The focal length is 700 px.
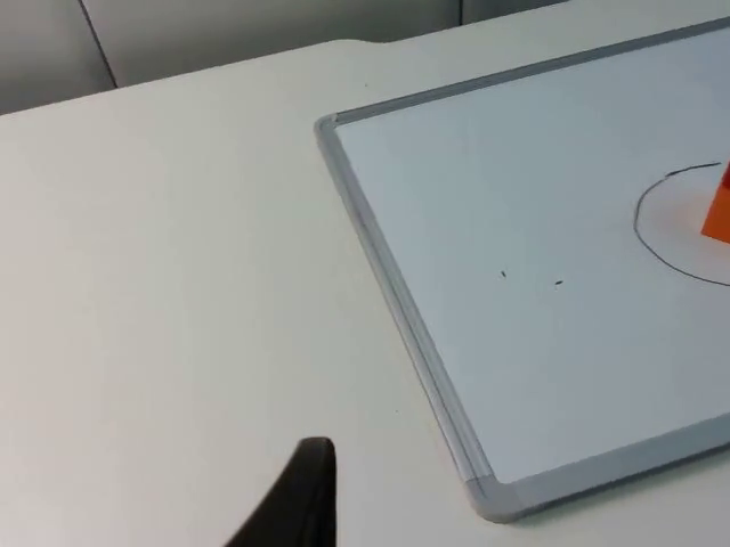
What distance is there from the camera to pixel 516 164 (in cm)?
57.7

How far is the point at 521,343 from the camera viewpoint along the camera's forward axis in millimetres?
459

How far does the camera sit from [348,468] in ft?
1.367

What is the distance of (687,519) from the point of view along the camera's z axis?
0.383 metres

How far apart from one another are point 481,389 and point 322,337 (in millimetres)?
115

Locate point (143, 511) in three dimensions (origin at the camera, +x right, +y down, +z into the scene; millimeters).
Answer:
(-131, 130, 408)

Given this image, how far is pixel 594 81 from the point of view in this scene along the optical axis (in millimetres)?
646

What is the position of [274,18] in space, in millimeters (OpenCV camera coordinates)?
(-102, -288, 757)

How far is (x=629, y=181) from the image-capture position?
54.9 cm

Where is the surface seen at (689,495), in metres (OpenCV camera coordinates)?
(0.178, 0.116, 0.392)

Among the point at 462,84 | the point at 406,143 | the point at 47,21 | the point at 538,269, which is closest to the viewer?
the point at 538,269

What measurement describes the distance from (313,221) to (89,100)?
0.300 m

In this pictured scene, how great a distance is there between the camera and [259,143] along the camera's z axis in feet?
2.075

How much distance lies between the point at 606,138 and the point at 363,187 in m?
0.208

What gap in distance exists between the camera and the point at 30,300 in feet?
1.721

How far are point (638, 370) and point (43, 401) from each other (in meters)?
0.383

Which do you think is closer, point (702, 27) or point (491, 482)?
point (491, 482)

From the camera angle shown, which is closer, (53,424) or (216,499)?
(216,499)

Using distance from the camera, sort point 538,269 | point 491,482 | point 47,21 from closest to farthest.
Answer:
point 491,482
point 538,269
point 47,21

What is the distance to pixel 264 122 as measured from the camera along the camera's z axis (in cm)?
65.3

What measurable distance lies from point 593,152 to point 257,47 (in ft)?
1.300

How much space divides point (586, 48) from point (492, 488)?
1.570ft

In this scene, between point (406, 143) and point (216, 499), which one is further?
point (406, 143)
